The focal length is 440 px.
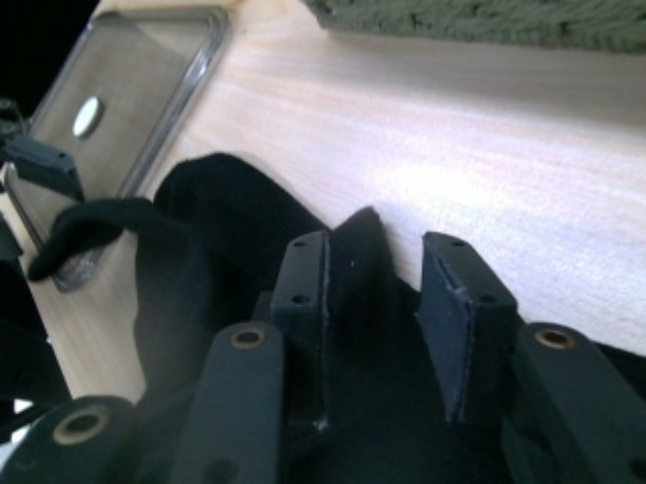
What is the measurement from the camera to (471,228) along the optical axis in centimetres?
12.9

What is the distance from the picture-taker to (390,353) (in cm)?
10.3

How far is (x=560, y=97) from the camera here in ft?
0.412

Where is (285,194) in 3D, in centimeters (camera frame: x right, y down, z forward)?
(-1.5, -2.0, 18.4)

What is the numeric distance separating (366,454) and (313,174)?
11.3 cm

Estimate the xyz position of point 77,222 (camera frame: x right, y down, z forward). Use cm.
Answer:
(-13.6, -1.1, 24.6)

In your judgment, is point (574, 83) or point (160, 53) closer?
point (574, 83)

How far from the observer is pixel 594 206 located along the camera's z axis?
110mm

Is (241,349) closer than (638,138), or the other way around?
(241,349)

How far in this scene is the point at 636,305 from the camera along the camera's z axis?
0.098 meters

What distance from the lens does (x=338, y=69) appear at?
0.193 metres

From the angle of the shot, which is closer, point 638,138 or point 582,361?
point 582,361

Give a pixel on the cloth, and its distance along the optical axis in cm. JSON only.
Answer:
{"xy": [212, 263], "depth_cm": 18.7}

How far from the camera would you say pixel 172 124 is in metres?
0.267

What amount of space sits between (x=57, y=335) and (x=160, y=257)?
0.367 feet

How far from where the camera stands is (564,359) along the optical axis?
6.1cm

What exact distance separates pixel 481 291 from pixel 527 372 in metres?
0.014
